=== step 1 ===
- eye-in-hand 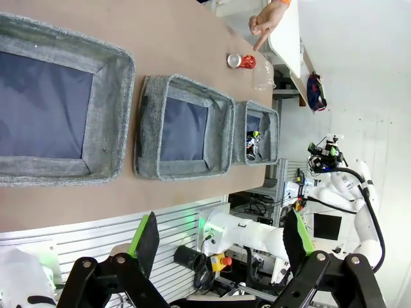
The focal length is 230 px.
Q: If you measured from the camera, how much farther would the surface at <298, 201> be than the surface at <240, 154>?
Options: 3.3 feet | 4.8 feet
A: 4.8 feet
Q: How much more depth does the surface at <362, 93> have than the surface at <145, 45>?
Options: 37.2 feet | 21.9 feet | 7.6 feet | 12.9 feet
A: 7.6 feet
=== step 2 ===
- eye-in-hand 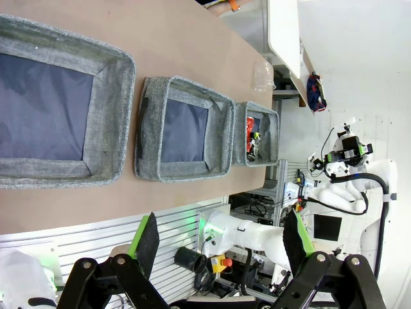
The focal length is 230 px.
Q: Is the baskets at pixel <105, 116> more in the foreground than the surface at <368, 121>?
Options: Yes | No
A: Yes
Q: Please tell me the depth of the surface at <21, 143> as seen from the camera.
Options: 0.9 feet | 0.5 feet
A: 0.9 feet
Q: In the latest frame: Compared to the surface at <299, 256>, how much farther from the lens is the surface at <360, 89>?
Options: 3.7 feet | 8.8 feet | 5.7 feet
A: 8.8 feet
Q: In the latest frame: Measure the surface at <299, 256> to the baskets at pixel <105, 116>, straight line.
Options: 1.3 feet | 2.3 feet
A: 1.3 feet
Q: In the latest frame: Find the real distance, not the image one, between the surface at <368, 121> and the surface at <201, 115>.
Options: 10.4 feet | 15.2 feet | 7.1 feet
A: 10.4 feet
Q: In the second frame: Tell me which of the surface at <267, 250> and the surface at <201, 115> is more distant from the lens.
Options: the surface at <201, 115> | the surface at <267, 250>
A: the surface at <267, 250>
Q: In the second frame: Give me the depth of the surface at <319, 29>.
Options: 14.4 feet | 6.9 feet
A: 6.9 feet
